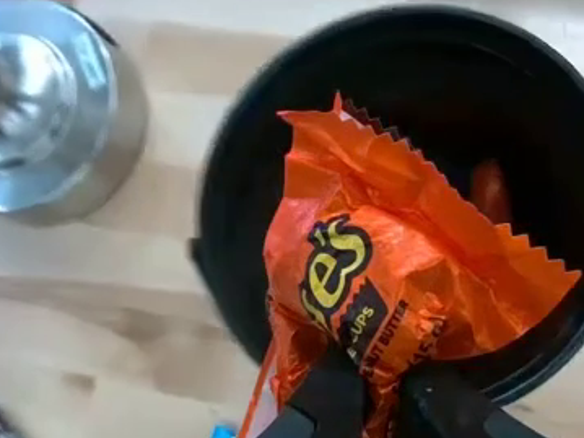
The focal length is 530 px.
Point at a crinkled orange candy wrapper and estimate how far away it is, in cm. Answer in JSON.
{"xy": [407, 280], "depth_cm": 8.8}
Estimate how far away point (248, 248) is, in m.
0.209
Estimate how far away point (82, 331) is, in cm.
31.2
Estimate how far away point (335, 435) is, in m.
0.067
